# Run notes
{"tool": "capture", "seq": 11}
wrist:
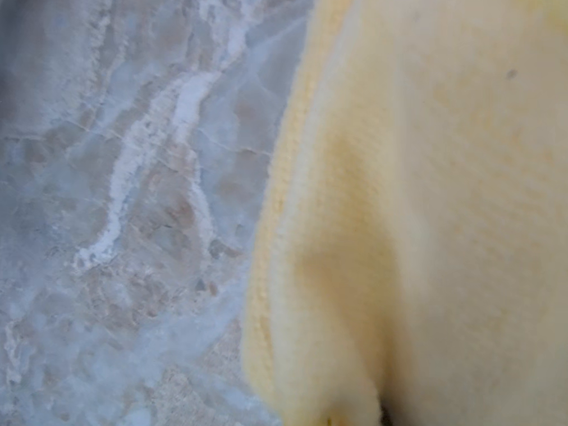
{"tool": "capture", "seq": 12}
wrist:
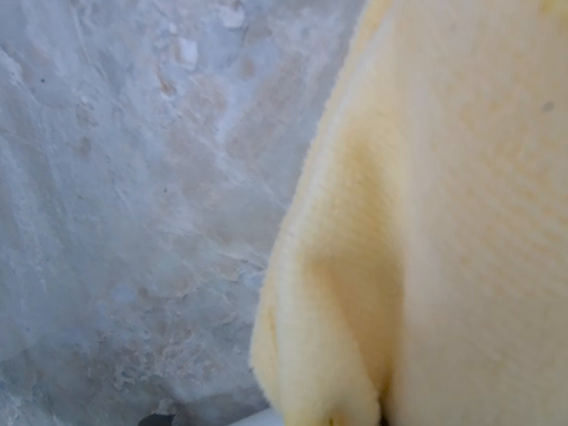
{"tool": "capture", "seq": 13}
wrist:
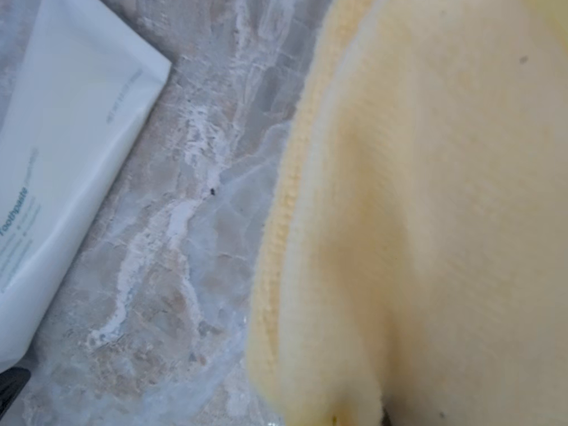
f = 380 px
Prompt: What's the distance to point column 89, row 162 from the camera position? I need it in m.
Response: 0.162 m

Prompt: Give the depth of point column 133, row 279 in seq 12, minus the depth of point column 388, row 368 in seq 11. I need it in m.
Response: 0.075 m

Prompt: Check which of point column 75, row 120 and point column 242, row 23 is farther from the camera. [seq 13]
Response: point column 75, row 120

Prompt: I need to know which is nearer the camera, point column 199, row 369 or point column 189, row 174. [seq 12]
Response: point column 189, row 174

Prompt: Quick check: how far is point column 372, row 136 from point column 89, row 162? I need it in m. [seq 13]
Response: 0.128 m

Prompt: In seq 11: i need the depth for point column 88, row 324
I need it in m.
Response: 0.170 m

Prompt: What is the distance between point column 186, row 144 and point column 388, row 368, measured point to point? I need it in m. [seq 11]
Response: 0.082 m

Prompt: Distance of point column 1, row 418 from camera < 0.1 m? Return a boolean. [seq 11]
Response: false

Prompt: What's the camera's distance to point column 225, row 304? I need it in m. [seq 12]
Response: 0.133 m

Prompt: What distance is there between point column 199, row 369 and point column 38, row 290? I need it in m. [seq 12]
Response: 0.086 m

